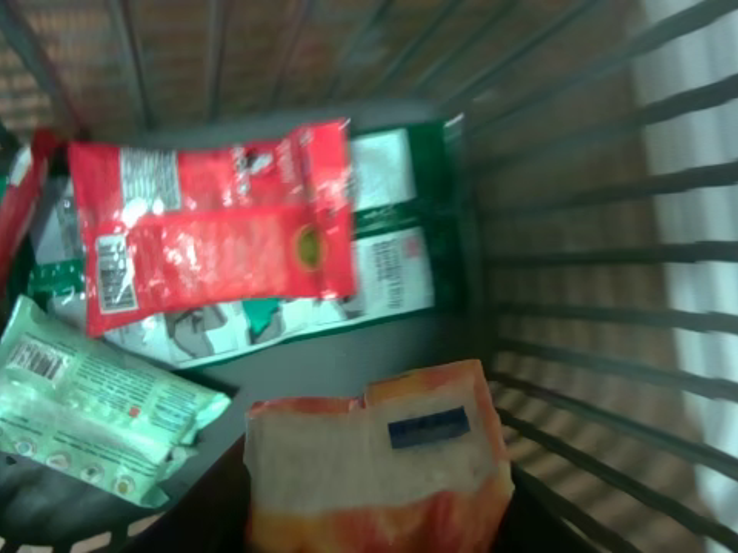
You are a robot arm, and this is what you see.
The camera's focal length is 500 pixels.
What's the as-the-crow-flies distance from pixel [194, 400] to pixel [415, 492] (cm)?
27 cm.

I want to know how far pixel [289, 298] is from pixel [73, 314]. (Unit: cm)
13 cm.

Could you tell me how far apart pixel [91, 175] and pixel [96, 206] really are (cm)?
2 cm.

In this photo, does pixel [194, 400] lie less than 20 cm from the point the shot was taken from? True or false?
False.

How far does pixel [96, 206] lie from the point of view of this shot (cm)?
28 cm.

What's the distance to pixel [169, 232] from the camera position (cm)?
29 cm.

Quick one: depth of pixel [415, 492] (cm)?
7 cm.

